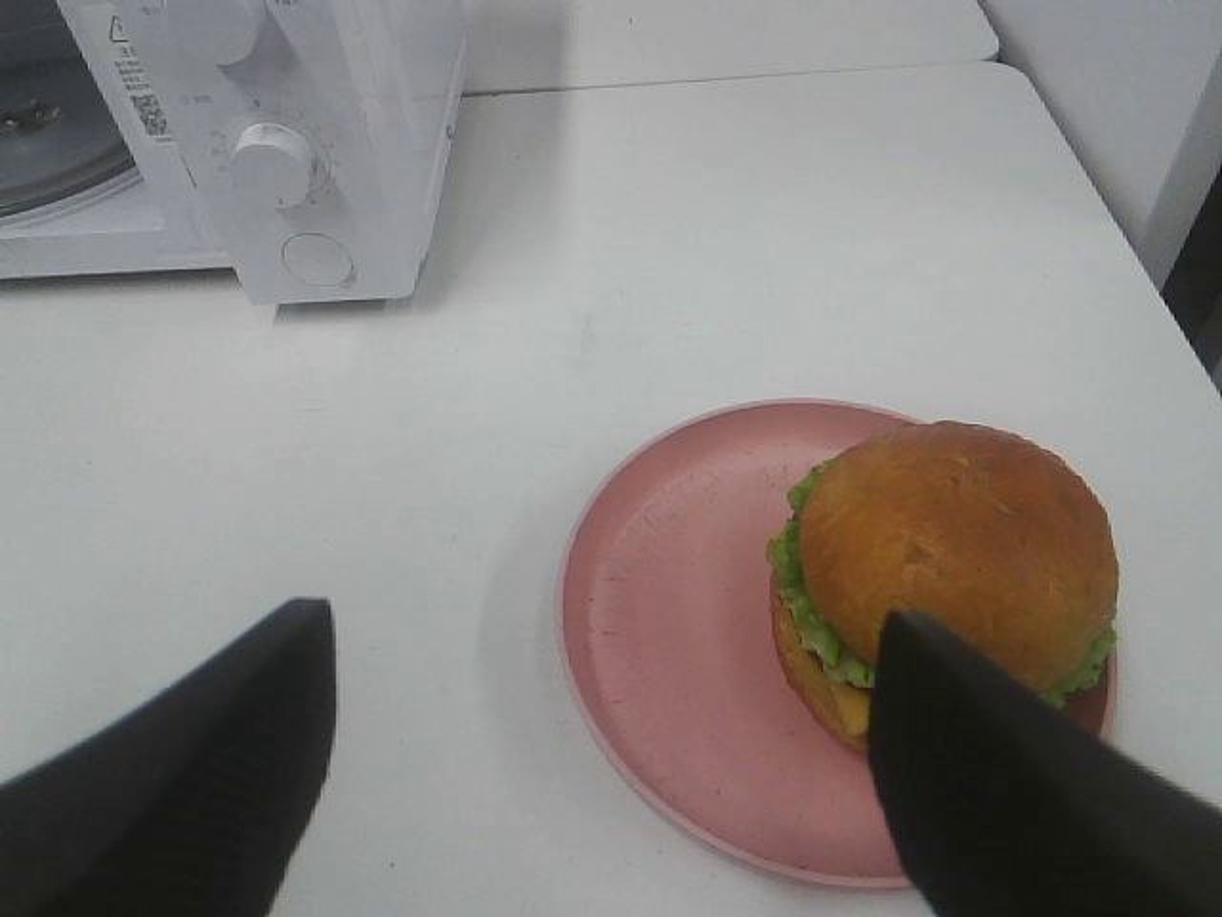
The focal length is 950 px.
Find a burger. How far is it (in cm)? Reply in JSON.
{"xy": [955, 537], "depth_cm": 27.5}
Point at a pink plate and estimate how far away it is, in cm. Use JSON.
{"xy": [669, 595], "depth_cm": 37.9}
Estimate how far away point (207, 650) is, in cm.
39.5
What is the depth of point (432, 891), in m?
0.322
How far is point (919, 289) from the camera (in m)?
0.504
